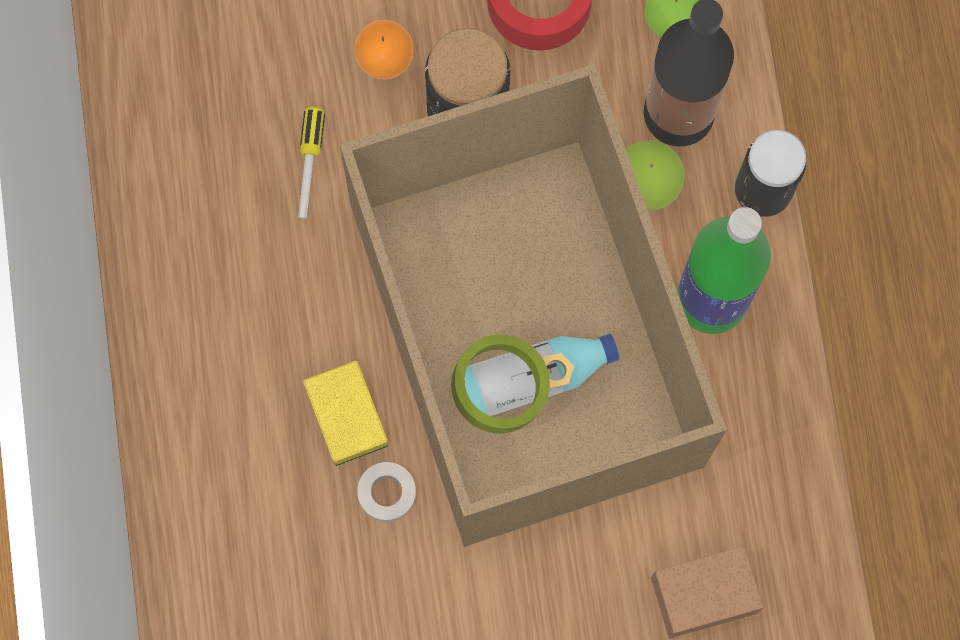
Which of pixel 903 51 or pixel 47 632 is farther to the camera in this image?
pixel 903 51

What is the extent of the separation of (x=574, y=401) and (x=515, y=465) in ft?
0.297

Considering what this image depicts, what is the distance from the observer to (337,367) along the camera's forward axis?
241.1cm

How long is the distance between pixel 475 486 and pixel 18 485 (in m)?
0.675

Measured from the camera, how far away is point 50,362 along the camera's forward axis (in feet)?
6.660

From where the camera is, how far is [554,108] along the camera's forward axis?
7.702ft

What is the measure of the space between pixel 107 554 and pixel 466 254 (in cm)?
50.5

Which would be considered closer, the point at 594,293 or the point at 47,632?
the point at 47,632

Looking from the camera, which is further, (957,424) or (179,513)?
(957,424)

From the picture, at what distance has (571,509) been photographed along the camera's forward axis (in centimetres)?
239.1

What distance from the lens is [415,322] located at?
96.35 inches

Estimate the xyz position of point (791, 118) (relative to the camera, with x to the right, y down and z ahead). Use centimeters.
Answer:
(44.3, -28.6, 334.1)

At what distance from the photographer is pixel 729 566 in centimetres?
233.5

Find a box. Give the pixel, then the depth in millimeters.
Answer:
[706,592], 2329 millimeters

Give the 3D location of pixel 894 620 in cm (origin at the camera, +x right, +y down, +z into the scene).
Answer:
(56.1, 40.7, 318.4)

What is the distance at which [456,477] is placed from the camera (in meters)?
2.192

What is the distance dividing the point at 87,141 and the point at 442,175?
1.253ft

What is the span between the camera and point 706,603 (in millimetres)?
2326
